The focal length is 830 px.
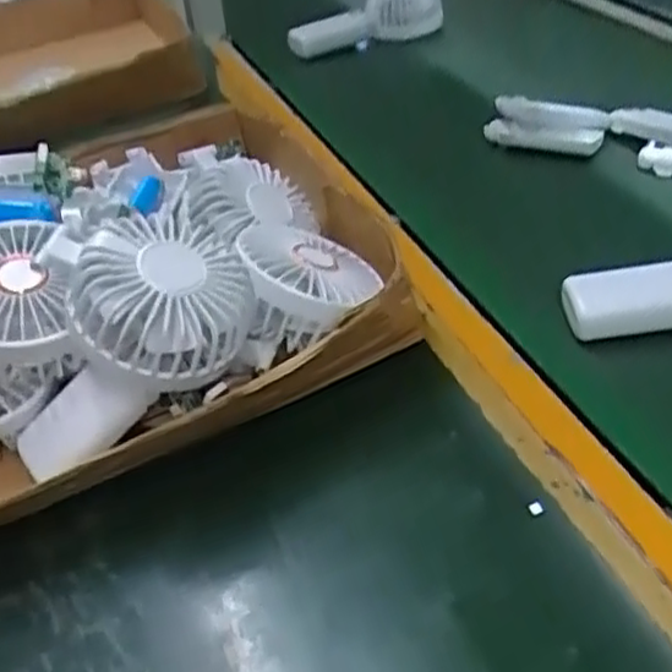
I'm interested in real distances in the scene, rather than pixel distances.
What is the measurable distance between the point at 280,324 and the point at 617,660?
230 mm

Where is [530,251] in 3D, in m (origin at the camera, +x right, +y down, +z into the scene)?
(0.192, -0.083, 0.819)

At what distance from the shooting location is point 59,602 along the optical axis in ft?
1.243

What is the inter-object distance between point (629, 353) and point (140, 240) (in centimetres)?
31.1

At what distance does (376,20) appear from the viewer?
99.1cm

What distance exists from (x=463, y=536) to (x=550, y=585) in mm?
45

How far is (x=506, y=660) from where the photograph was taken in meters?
0.328

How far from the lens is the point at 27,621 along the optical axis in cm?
37.2

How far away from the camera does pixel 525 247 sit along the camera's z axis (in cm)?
81.9

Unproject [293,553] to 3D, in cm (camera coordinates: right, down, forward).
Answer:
(-2.0, 10.4, 39.6)

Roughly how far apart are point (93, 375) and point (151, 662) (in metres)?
0.135

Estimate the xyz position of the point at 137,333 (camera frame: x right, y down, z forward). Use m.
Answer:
(-0.092, -0.001, 0.391)

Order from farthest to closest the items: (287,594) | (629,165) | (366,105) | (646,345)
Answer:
1. (366,105)
2. (629,165)
3. (646,345)
4. (287,594)

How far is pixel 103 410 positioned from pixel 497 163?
1.583 ft

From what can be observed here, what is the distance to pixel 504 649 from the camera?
0.332m

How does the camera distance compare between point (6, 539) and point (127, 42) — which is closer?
point (6, 539)

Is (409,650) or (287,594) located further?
(287,594)

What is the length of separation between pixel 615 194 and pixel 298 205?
31.3 centimetres

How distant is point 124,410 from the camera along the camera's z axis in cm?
42.1

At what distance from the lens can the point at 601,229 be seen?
74.7 centimetres

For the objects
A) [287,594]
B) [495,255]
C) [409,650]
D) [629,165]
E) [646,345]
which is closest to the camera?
[409,650]

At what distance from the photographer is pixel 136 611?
0.373 meters
